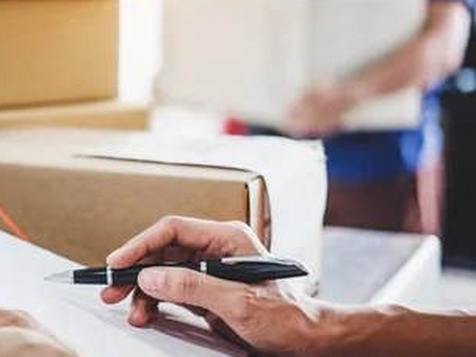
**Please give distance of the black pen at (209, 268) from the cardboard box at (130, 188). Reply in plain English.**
Going straight from the black pen at (209, 268) to the cardboard box at (130, 188) covers 12 cm.

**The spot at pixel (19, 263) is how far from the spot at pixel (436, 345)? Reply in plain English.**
The segment joining the spot at pixel (436, 345) and the spot at pixel (19, 263) has a length of 22 cm.

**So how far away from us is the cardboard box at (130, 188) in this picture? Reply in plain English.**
The estimated depth of the cardboard box at (130, 188) from the camera is 96 cm.

